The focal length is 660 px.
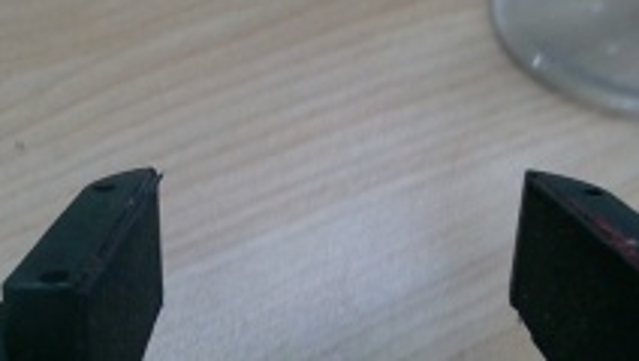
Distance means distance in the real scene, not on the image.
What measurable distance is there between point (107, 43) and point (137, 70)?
0.015 m

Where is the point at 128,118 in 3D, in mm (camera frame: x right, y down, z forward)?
(-50, -16, 169)

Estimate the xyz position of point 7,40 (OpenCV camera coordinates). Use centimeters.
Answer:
(-9.0, -4.0, 18.3)

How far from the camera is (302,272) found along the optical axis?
5.74 inches

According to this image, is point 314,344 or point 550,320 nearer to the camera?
point 550,320

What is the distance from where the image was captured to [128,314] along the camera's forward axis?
0.082 m

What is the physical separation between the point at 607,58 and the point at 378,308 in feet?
0.326

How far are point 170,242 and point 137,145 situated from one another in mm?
31

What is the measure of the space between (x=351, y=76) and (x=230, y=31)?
39 mm

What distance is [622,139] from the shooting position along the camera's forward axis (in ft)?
0.592

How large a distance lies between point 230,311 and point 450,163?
0.225 feet

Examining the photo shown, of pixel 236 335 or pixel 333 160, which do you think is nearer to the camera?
pixel 236 335

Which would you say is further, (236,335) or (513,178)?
(513,178)

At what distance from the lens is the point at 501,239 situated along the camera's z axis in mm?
156

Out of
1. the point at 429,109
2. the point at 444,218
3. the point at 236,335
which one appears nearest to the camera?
the point at 236,335

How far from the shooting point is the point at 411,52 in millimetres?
195

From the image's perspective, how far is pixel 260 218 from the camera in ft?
0.504

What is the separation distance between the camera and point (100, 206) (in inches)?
3.37

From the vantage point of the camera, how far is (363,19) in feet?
0.663

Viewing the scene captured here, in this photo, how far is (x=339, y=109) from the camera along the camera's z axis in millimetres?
178

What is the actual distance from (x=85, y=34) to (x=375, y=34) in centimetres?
8.6

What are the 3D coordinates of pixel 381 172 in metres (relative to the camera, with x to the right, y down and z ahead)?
(0.015, -0.002, 0.165)

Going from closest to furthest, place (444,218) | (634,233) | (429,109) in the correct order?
(634,233) → (444,218) → (429,109)
